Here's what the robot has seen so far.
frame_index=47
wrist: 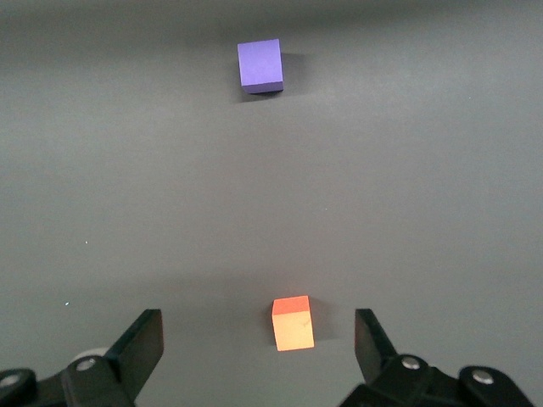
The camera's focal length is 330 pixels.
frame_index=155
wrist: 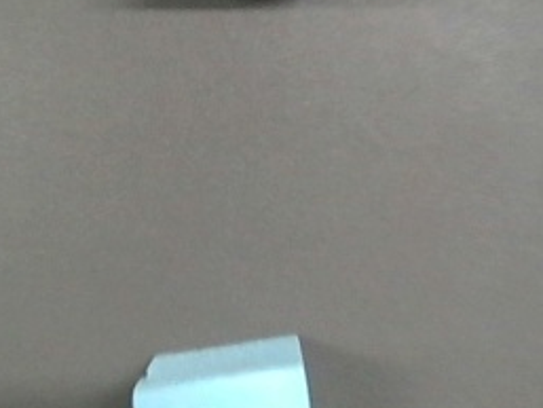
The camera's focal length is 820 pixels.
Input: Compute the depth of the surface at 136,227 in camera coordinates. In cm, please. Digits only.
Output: 33.7
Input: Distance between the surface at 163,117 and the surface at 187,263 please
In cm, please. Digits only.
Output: 6.1
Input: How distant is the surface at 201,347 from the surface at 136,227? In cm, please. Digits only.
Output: 5.6
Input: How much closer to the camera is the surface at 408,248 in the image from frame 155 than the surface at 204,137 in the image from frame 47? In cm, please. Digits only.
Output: 21.3
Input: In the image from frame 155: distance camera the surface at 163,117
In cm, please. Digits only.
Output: 33.6
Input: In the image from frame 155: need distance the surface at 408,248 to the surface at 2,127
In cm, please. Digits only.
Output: 17.4
